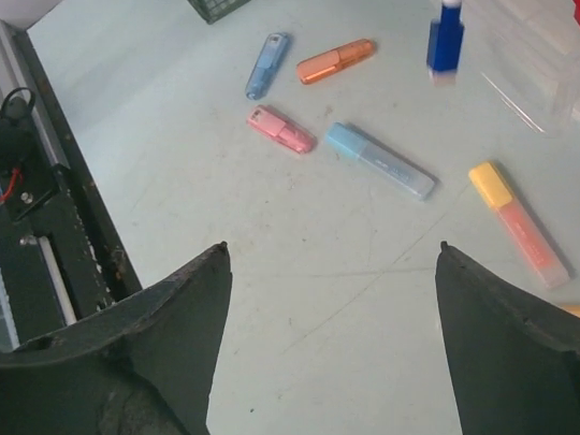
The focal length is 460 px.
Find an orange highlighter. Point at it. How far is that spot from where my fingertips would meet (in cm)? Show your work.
Where the fingertips would meet: at (332, 254), depth ~ 14.9 cm
Orange highlighter: at (490, 185), depth ~ 38.5 cm
Forward = object depth - fingertip depth = 38.5 - 14.9 = 23.6 cm
Right of the fingertips ~ 12.8 cm
Down from the fingertips ~ -3.1 cm
Distance = sqrt(forward**2 + right**2 + down**2) = sqrt(23.6**2 + 12.8**2 + (-3.1)**2) = 27.0 cm
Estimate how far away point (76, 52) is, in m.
0.663
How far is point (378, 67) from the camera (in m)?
0.484
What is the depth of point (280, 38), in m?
0.527
